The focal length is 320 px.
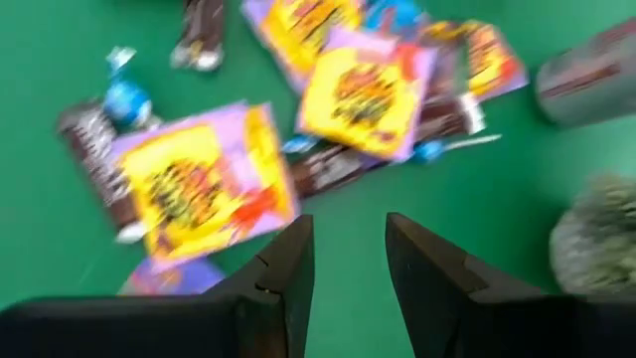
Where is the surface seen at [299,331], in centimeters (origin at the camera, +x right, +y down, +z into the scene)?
(-0.4, 3.6, 7.5)

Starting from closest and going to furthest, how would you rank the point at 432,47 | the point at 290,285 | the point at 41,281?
the point at 290,285 → the point at 41,281 → the point at 432,47

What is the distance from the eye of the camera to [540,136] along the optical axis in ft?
0.881

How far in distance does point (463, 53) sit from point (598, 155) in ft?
0.531

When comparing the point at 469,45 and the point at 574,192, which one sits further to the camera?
the point at 574,192

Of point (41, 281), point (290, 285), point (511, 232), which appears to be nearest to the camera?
point (290, 285)

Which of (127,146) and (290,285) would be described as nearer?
(290,285)

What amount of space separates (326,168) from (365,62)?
2.84 inches

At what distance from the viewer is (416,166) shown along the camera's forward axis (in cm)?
24.2

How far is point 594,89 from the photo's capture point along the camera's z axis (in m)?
0.223

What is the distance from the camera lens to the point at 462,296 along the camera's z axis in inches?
2.37

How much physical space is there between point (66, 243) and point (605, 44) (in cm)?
36.5

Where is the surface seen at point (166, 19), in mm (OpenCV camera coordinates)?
(-99, -104, 213)

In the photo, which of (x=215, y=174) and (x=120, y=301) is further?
(x=215, y=174)

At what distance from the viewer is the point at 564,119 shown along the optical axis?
0.257 metres

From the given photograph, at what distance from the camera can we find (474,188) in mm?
251

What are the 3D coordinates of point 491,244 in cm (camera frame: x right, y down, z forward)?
(13.5, 5.2, 24.9)

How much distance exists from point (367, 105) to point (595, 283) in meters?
0.177

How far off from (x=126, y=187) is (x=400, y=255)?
16.5 cm

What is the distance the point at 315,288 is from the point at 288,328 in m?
0.163

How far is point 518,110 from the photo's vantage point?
26.6 cm

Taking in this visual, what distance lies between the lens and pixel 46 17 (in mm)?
198

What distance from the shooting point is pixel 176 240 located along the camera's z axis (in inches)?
7.34
